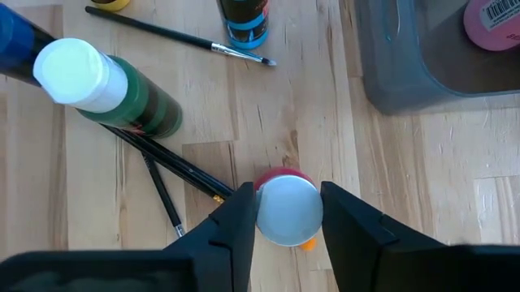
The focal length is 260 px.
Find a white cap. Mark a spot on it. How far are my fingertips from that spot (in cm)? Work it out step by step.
Where the fingertips would meet: at (290, 190), depth ≈ 10.9 cm
White cap: at (82, 78), depth ≈ 10.4 cm
Forward = object depth - fingertip depth = 10.4 - 10.9 = -0.5 cm
Right of the fingertips ≈ -8.4 cm
Down from the fingertips ≈ -4.6 cm
Straight-line distance = sqrt(forward^2 + right^2 + down^2) = sqrt((-0.5)^2 + (-8.4)^2 + (-4.6)^2) = 9.6 cm
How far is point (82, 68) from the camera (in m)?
0.104
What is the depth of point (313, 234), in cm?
10.0
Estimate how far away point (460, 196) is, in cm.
20.0
